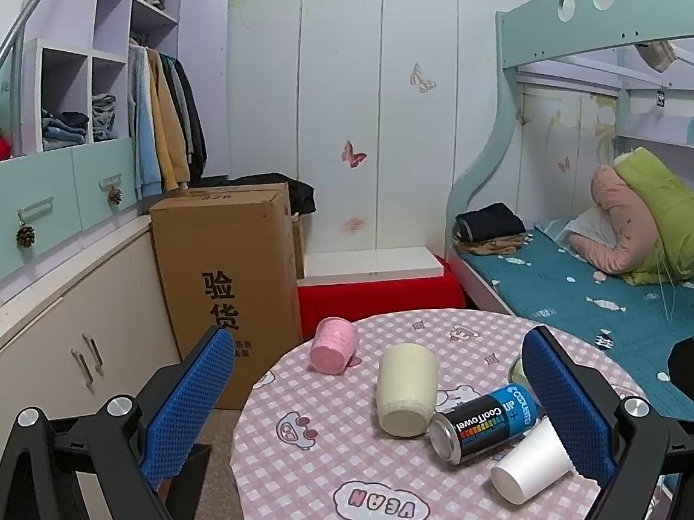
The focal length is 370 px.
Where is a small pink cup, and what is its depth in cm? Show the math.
Pixel: (334, 345)
Opposite edges: (313, 340), (355, 353)
Span in the image = √((355 − 313)² + (353 − 340)²) = 44 px
Actual span ≈ 6.5 cm
Distance = focal length × actual span ÷ span in the image = 370 × 6.5 ÷ 44 = 54.7 cm
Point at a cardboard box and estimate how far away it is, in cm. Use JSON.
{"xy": [230, 283], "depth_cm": 113.0}
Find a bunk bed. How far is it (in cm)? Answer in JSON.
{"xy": [650, 289], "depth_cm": 126.9}
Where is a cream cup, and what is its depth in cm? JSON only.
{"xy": [406, 396], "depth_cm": 38.3}
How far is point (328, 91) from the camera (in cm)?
170.5
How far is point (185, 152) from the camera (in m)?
1.29
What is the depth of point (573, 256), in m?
1.69
